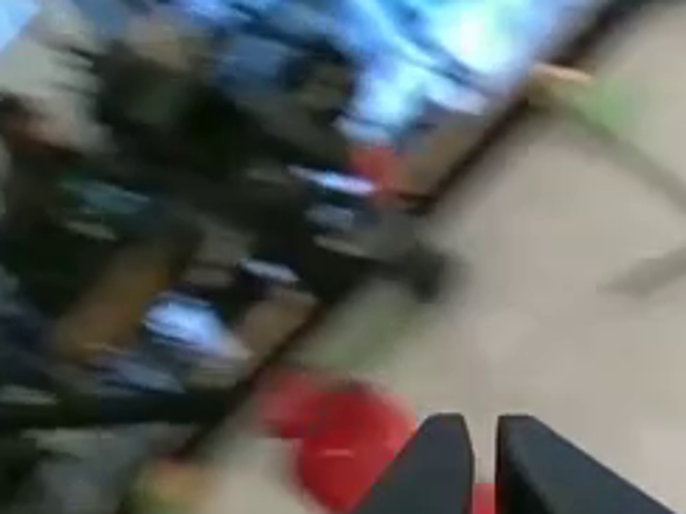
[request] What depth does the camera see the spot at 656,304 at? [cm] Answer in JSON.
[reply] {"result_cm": 42.6}
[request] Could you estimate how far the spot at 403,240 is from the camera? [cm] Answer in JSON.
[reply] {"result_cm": 70.1}
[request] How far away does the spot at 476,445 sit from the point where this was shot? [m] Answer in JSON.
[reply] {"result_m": 0.453}
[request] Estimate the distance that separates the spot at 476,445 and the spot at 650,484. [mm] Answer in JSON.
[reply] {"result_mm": 115}
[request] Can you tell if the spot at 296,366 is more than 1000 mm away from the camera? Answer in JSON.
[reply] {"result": false}
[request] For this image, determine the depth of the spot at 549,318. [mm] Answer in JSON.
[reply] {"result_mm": 486}
